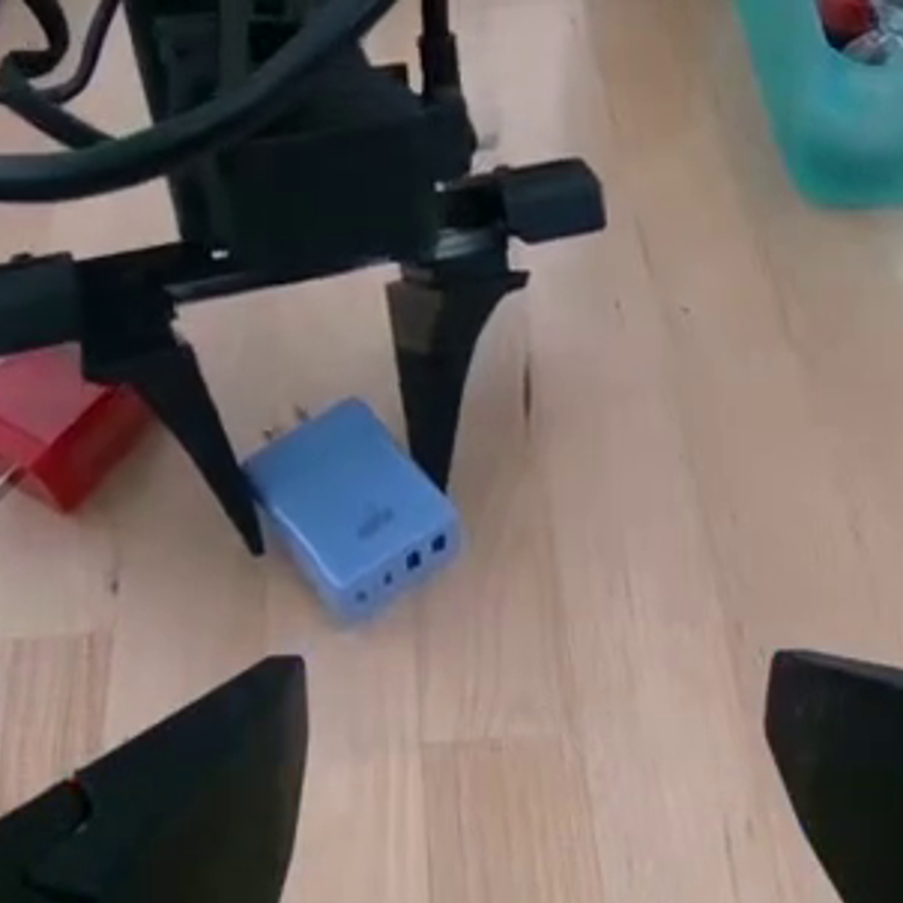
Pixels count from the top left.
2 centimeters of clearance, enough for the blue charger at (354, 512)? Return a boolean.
False

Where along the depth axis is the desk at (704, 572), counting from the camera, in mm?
Approximately 308 millimeters

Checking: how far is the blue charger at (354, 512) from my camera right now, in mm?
Approximately 291 millimeters

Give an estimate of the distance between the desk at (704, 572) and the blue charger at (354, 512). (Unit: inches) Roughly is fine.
Approximately 4 inches

